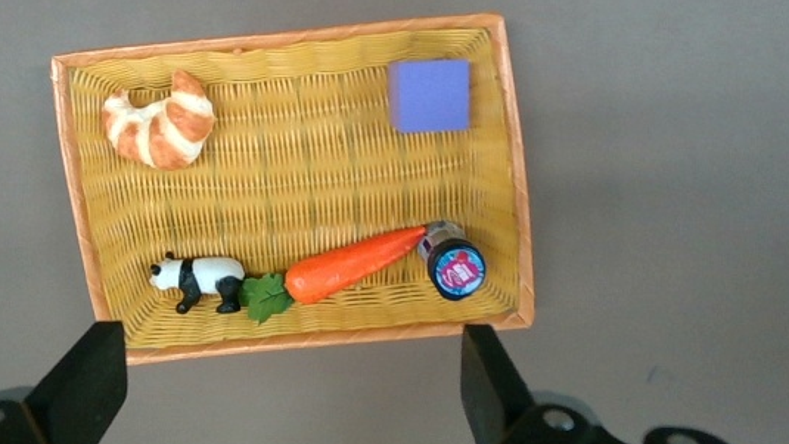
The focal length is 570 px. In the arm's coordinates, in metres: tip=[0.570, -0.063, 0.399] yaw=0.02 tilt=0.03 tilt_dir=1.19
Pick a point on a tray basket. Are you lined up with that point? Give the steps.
Tray basket: pixel (295, 36)
Going straight down, the gripper lands at: (315, 179)
Gap right in the picture ≈ -0.014 m
Gap up in the picture ≈ 0.132 m
Picture right, in the arm's axes = (cos(yaw), sin(yaw)) = (cos(0.02), sin(0.02)) = (1.000, 0.020)
Picture up, in the arm's axes = (-sin(yaw), cos(yaw)) = (-0.020, 1.000)
Move = gap right × picture right + gap up × picture up = -0.014 × (1.000, 0.020) + 0.132 × (-0.020, 1.000) = (-0.017, 0.132) m
Goal = tip + move = (0.570, -0.063) + (-0.017, 0.132) = (0.553, 0.069) m
Length of the move = √((-0.017)² + 0.132²) = 0.133 m
Lined up (within 0.02 m)? 0.133 ≥ 0.02, so no
